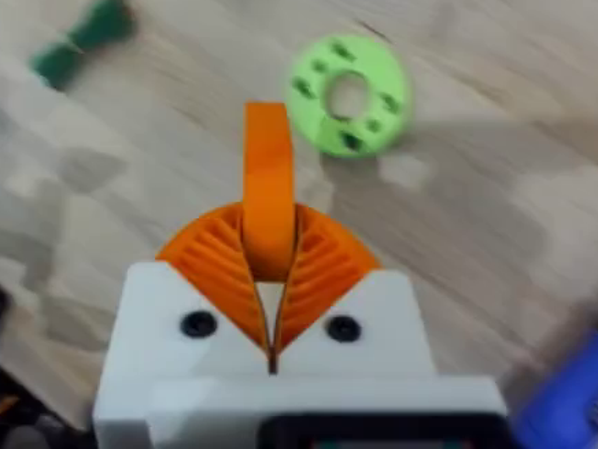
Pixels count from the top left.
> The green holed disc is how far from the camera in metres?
0.38 metres
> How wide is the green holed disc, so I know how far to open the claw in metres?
0.09 metres
